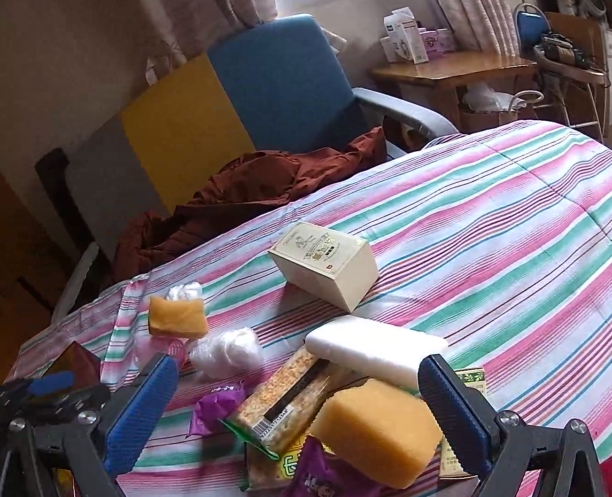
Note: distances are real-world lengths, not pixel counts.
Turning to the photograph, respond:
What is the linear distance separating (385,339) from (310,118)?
84.8cm

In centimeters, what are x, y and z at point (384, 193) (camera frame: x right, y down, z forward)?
(11.1, -7.8, 39.3)

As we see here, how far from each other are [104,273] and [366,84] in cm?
141.0

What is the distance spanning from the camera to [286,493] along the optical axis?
13.2 cm

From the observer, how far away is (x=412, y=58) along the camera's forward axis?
0.910m

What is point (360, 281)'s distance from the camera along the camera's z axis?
0.885 feet

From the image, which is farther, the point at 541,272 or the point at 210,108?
the point at 210,108

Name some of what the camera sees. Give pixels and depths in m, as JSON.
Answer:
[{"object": "brown jacket", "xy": [252, 191], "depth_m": 0.560}, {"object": "striped bedspread", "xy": [534, 243], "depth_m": 0.237}, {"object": "white foam block", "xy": [374, 351], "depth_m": 0.187}, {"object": "yellow sponge", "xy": [376, 430], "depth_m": 0.117}, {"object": "wooden desk", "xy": [449, 69], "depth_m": 0.741}, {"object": "cream box", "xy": [327, 264], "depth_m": 0.260}]

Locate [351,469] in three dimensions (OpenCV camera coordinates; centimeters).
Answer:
(2.7, 12.4, 12.7)

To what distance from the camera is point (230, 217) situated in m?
0.541

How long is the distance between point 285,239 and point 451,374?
24.5cm

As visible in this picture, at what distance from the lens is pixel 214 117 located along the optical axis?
85.0 cm

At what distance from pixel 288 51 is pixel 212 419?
3.269 ft

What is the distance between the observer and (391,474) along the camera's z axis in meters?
0.103

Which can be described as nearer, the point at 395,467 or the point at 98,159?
the point at 395,467

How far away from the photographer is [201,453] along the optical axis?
204 millimetres

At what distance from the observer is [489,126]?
76.4 centimetres

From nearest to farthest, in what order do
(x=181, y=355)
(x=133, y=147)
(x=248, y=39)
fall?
(x=181, y=355), (x=248, y=39), (x=133, y=147)
